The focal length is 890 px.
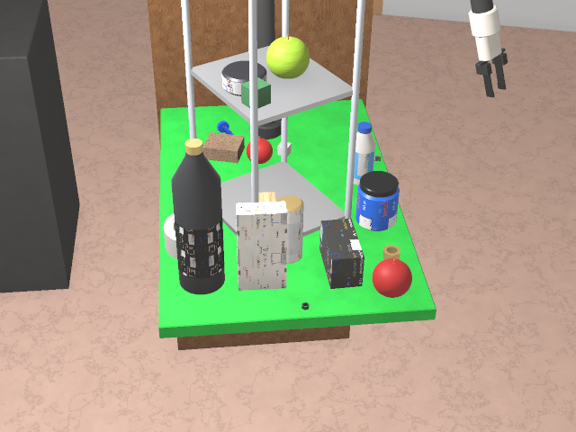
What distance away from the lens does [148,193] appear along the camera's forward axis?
11.275ft

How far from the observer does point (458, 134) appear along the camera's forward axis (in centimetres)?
380.5

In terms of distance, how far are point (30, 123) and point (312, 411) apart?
1.169 m

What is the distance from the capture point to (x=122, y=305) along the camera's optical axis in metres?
2.927

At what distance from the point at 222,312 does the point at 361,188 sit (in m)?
0.395

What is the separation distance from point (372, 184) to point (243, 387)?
1052mm

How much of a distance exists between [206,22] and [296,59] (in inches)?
20.34

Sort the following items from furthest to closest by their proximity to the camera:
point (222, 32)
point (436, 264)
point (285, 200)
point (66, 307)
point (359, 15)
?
point (436, 264) → point (66, 307) → point (222, 32) → point (285, 200) → point (359, 15)

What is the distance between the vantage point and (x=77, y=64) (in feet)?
14.046

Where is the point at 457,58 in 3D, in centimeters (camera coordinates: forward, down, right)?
(436.9, -76.7, 82.9)

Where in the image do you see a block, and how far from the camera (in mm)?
(261, 94), 1633 mm

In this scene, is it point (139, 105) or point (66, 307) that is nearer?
point (66, 307)

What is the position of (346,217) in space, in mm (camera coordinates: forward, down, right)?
(1881, 3, 124)

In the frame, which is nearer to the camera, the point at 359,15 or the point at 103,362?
the point at 359,15

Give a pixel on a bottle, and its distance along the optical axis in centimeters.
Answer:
(364, 151), 193.8 centimeters

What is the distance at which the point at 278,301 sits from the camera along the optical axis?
5.516 ft

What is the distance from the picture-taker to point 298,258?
1.769 metres

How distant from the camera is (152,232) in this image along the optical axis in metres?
3.239

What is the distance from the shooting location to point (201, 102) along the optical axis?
2.256 m
